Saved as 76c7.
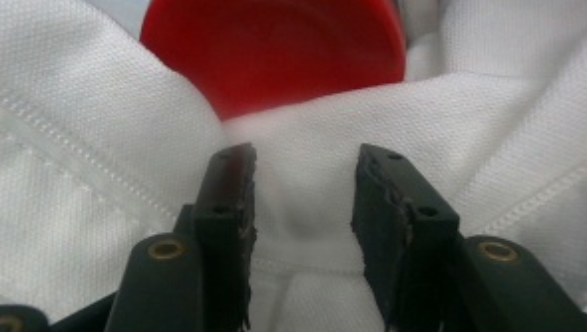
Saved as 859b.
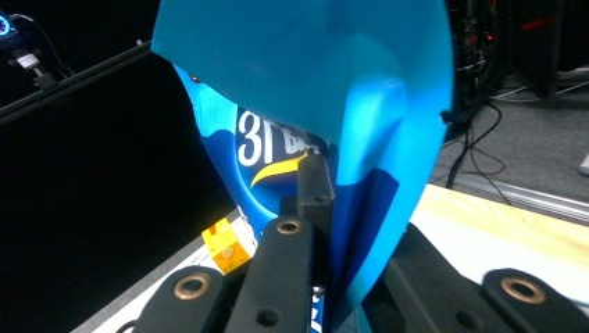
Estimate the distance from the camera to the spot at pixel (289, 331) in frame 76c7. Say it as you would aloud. Ten centimetres.
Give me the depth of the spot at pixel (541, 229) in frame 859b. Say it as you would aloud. Forty centimetres.
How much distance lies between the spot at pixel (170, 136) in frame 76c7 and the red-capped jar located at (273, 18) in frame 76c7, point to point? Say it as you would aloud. Four centimetres.
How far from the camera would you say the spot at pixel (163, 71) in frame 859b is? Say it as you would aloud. One hundred seven centimetres.
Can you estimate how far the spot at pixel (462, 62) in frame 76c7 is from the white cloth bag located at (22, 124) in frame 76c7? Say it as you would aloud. Eleven centimetres.
